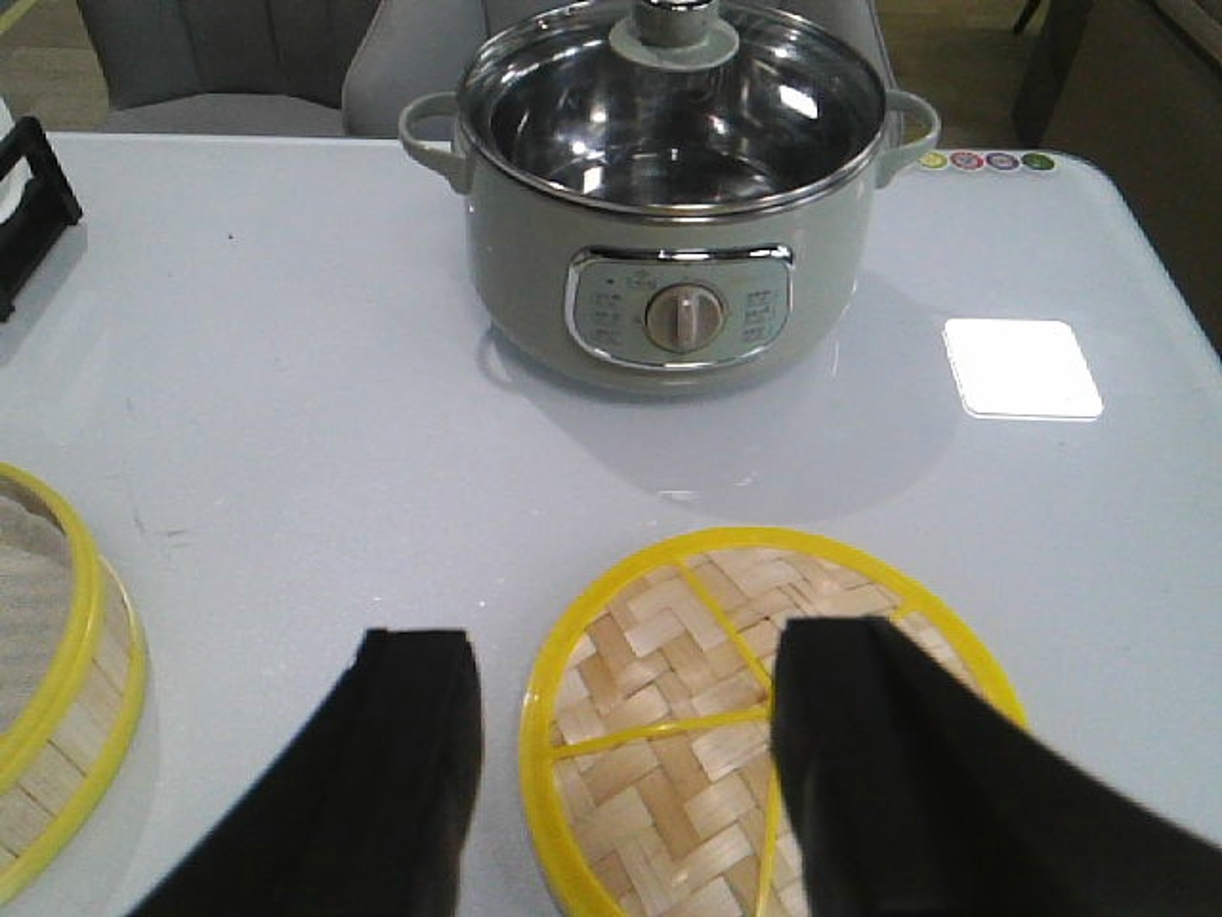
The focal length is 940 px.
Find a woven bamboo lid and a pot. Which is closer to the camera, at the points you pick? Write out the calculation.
Woven bamboo lid: pixel (652, 793), depth ≈ 38.2 cm
Pot: pixel (655, 272), depth ≈ 47.1 cm
Compare the depths: 38.2 < 47.1
Closer to the camera: woven bamboo lid
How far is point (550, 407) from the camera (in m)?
0.564
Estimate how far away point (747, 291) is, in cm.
48.4
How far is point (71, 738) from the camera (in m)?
0.376
